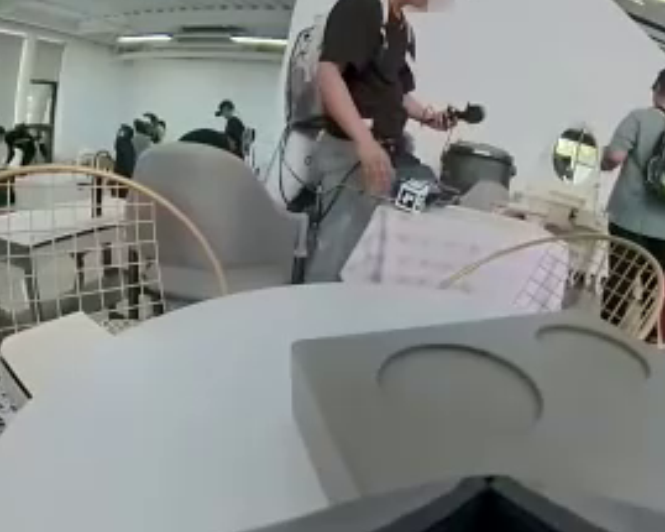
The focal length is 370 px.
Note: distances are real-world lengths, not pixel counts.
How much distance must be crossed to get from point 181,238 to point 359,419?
0.82m

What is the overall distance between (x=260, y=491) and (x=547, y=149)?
3621mm

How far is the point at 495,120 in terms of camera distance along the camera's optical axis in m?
3.08

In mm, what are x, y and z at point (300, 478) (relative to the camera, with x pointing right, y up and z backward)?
(-20, -98, -167)

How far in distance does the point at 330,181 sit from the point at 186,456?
45.76 inches

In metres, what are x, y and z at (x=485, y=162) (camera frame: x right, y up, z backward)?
(1.076, 0.795, -2.564)

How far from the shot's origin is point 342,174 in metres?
1.26

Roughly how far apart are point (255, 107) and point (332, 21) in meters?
4.74

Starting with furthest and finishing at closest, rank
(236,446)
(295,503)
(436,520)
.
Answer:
(236,446)
(295,503)
(436,520)

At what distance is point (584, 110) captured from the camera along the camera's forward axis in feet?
9.15

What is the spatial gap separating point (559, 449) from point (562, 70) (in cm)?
379.2

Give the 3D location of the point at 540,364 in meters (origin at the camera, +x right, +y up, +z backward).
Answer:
(0.111, -0.055, -0.179)

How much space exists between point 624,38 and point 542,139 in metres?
1.34

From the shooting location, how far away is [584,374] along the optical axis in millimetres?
168

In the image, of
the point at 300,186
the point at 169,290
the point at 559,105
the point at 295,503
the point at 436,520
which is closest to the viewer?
the point at 436,520

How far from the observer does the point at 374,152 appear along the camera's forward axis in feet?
3.57

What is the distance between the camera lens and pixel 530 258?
102.0 centimetres

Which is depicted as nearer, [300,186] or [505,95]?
[300,186]

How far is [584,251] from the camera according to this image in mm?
2922

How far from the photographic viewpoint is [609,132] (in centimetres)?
274.9

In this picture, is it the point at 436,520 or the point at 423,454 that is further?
the point at 423,454

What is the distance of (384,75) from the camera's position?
48.24 inches

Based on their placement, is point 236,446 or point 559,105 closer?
point 236,446
